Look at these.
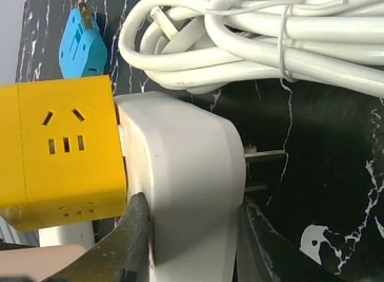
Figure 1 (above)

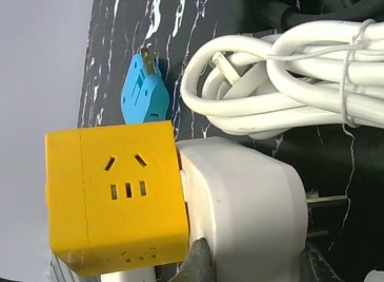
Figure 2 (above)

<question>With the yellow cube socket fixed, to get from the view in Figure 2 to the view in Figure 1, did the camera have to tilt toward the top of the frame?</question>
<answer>no</answer>
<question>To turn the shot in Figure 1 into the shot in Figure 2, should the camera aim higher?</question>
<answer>yes</answer>
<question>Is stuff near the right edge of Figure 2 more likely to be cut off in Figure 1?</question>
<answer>no</answer>
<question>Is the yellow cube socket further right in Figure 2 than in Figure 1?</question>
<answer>yes</answer>
